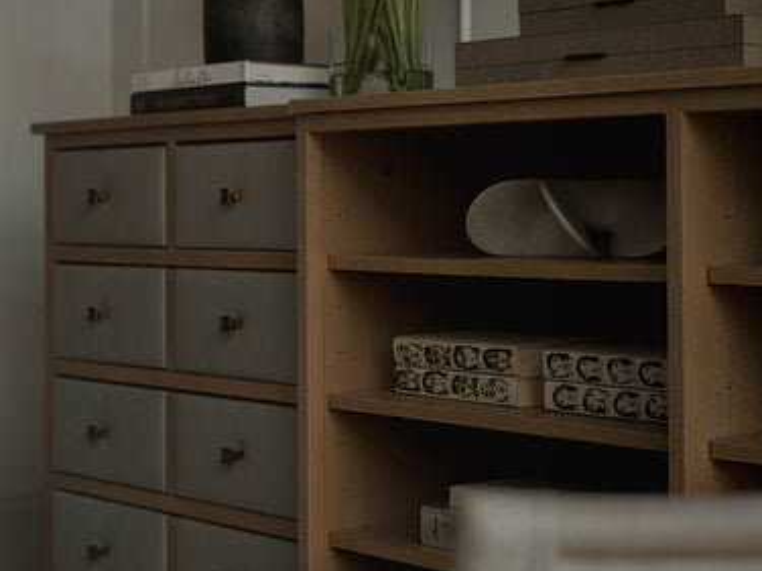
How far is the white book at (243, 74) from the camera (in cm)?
246.7
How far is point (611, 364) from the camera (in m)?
1.902
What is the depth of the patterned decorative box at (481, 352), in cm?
209.2
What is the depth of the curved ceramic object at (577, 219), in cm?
205.5
